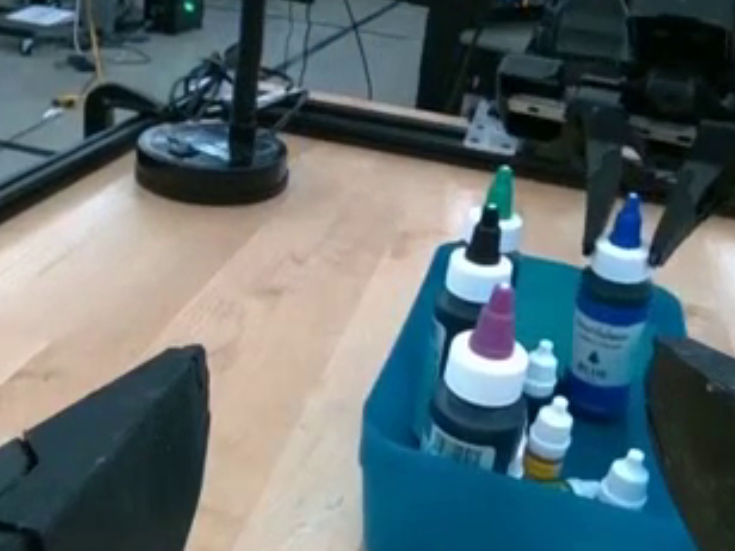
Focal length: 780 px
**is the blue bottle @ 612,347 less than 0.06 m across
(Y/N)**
Y

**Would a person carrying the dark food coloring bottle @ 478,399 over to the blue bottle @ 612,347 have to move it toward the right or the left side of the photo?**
right

